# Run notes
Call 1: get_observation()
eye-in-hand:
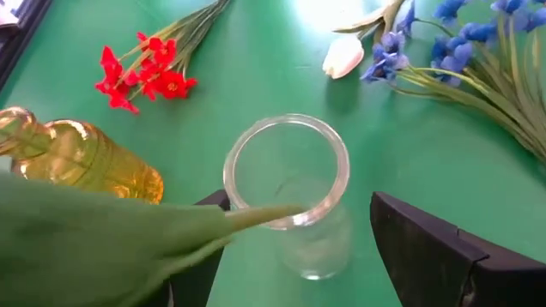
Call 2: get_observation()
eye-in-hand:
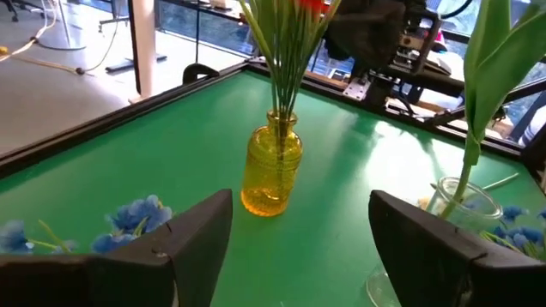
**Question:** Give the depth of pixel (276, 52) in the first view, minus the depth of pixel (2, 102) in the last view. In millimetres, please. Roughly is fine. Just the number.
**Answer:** -1694

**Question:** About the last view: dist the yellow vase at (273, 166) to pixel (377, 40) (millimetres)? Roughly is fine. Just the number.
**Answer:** 189

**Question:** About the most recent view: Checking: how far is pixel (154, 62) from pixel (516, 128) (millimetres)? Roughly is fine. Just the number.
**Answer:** 3749

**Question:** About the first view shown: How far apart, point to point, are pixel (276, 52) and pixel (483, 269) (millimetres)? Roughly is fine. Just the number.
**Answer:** 338

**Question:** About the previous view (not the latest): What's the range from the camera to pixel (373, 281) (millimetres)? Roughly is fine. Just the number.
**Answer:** 213

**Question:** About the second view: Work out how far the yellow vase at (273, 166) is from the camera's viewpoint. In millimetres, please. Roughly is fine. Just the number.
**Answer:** 321

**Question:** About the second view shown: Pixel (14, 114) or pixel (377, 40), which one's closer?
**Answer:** pixel (377, 40)

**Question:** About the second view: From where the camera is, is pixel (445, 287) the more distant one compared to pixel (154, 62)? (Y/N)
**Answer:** N.

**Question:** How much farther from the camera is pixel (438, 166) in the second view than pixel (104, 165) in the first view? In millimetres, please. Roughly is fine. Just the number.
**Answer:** 351

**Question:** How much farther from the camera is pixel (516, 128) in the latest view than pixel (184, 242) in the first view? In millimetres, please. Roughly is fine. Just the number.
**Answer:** 2903

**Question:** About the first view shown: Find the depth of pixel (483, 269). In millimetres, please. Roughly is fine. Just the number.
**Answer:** 55

